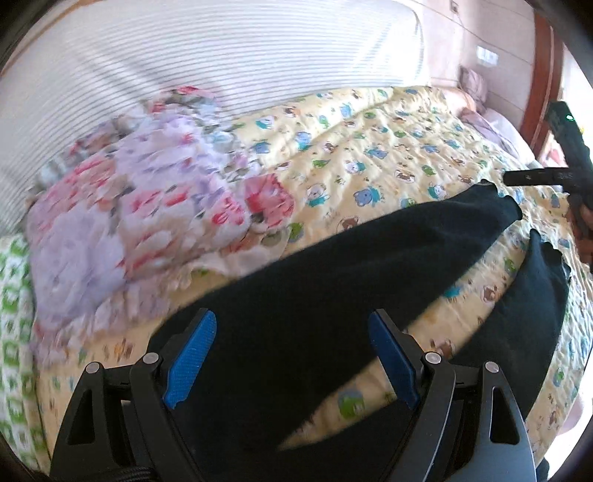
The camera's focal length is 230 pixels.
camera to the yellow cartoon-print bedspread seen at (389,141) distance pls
13.0 inches
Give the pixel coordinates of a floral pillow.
(141,207)
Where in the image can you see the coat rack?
no coat rack in view
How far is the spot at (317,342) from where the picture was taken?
6.3 inches
